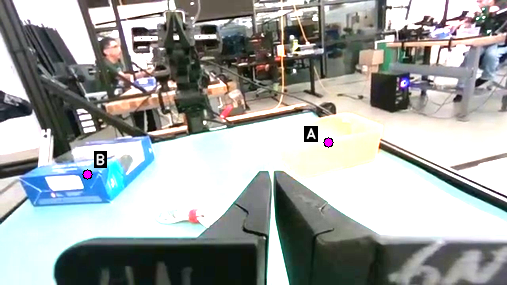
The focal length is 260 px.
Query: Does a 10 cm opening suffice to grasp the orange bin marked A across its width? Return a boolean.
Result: false
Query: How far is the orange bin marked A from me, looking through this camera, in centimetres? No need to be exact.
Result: approximately 45 cm
